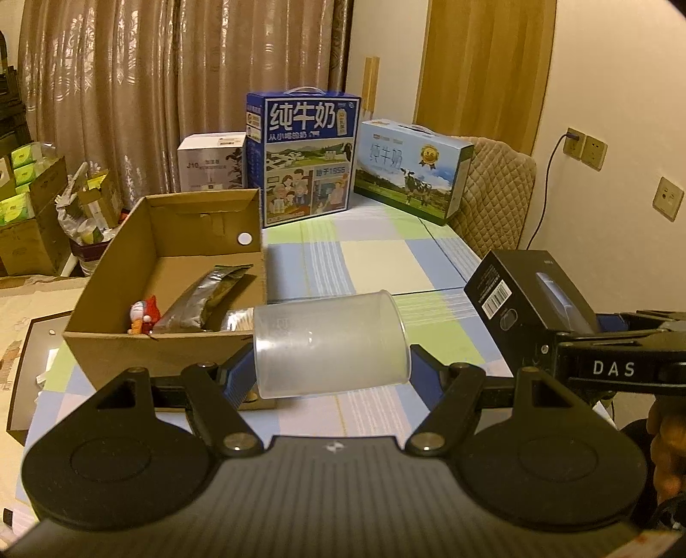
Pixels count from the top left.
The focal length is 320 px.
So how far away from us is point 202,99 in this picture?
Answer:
Around 53.2 inches.
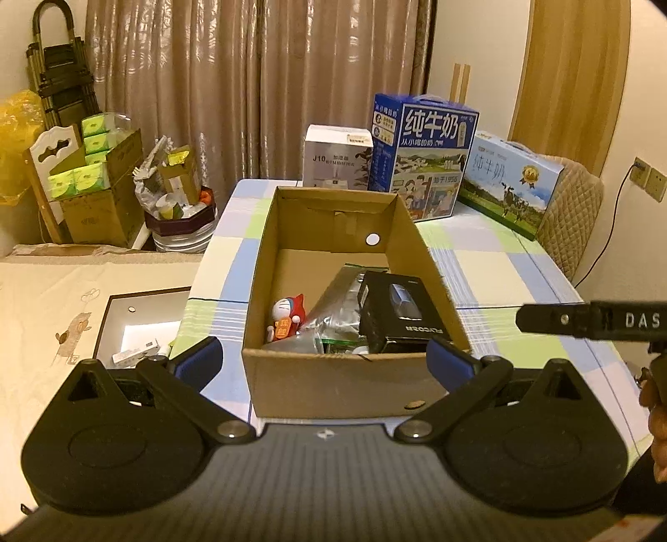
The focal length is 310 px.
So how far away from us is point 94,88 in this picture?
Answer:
Around 48.6 inches.
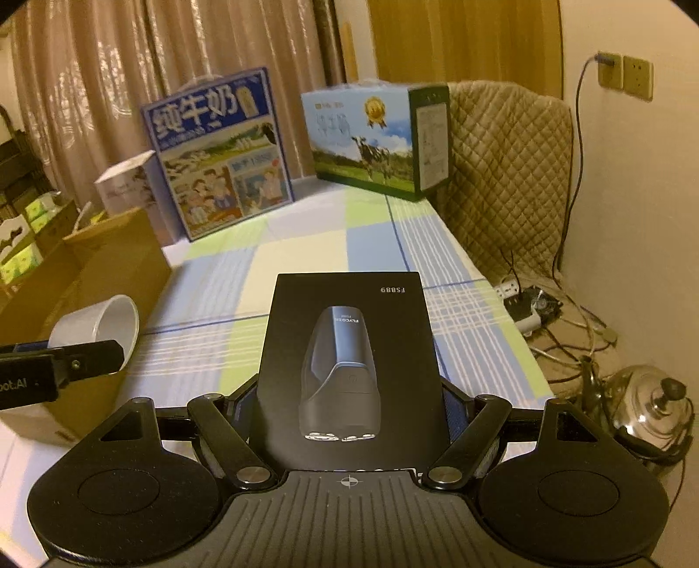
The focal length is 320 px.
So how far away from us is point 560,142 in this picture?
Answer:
Around 24.8 inches.
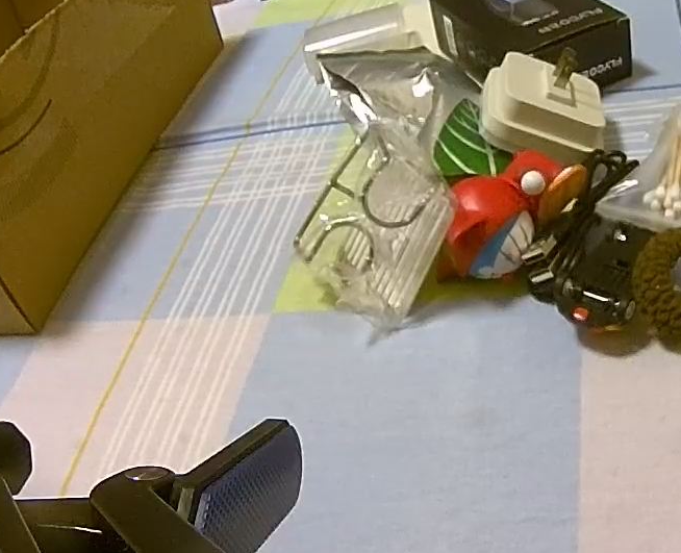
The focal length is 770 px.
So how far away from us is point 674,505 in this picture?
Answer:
Around 9.4 inches.
